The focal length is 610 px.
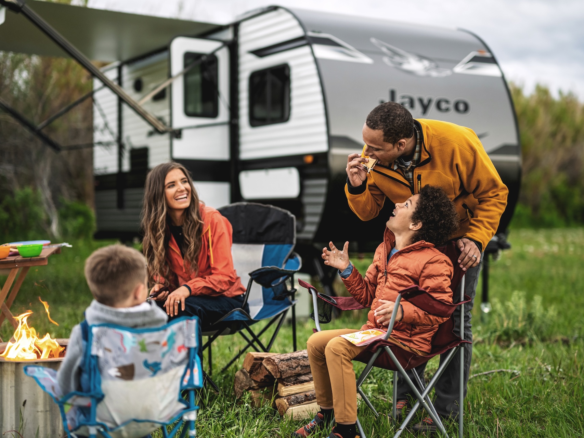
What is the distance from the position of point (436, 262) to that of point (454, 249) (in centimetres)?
20

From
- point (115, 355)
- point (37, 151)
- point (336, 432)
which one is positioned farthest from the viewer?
point (37, 151)

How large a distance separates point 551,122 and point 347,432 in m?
20.8

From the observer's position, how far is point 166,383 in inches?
75.8

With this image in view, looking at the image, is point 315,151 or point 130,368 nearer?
point 130,368

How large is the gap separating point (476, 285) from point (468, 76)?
3494 millimetres

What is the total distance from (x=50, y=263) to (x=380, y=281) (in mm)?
6558

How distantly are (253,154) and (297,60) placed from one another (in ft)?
3.30

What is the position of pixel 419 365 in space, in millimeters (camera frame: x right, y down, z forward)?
(590, 676, 2805)

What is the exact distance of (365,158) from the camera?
2618 millimetres

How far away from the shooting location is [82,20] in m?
5.73

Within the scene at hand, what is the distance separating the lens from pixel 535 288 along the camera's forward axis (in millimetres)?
6825

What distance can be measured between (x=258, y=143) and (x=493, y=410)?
3.39m

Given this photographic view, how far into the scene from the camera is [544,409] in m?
2.92

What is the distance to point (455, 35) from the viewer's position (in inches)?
234

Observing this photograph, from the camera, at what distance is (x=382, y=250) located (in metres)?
2.68

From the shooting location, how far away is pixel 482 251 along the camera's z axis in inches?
101

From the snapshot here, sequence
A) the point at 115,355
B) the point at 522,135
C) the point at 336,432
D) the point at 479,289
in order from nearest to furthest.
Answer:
1. the point at 115,355
2. the point at 336,432
3. the point at 479,289
4. the point at 522,135

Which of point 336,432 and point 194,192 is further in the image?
point 194,192

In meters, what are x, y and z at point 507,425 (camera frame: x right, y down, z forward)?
(0.97, 0.94, 2.75)

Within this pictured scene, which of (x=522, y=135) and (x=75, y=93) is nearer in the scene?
(x=75, y=93)

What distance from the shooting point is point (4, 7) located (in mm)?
4713

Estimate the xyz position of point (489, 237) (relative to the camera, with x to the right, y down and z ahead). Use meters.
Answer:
(0.83, 0.08, 2.57)
